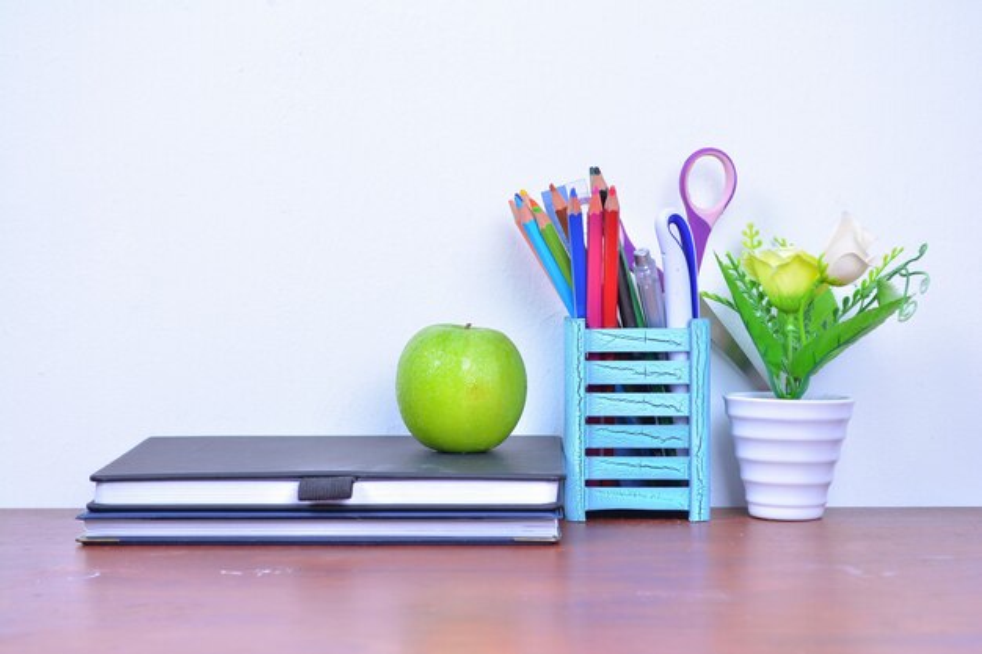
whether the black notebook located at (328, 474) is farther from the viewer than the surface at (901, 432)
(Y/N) N
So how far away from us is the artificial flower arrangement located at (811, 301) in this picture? Maybe 101.4 centimeters.
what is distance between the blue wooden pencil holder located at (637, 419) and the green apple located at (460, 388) 10.5 centimeters or so.
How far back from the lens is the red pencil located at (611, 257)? It's about 99.3 centimeters away.
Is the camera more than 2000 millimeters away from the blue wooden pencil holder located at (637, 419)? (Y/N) N
